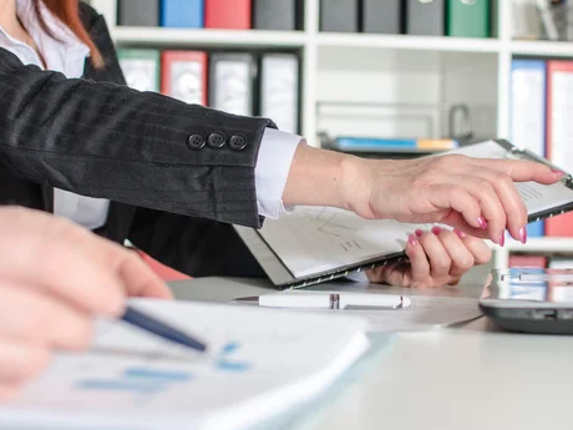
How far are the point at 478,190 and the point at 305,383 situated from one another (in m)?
0.38

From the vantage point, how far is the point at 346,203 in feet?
2.34

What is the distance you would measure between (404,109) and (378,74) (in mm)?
112

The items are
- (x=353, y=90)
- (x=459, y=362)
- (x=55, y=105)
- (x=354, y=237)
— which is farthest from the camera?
(x=353, y=90)

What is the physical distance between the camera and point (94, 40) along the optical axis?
1234 mm

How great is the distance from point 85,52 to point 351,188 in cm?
62

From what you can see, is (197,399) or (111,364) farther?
(111,364)

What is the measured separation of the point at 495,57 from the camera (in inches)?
71.4

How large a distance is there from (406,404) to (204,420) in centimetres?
12

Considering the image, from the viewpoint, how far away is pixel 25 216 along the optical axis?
309 mm

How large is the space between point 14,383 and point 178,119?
1.34 feet

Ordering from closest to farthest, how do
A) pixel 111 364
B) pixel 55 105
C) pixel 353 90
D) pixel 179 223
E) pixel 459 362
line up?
pixel 111 364, pixel 459 362, pixel 55 105, pixel 179 223, pixel 353 90

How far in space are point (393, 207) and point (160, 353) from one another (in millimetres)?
359

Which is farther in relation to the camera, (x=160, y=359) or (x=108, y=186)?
(x=108, y=186)

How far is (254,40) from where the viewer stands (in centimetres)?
174

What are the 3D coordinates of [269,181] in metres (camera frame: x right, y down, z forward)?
(-0.01, -0.03, 0.70)

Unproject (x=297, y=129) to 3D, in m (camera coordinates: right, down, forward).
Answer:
(0.02, -0.18, 1.75)

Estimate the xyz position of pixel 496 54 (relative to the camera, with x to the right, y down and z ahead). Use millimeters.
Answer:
(463, -354, 1805)

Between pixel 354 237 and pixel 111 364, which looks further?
pixel 354 237

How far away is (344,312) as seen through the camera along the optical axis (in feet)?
2.22

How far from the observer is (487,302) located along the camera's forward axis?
586mm

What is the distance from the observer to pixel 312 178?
71 cm

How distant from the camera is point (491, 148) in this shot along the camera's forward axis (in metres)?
0.99
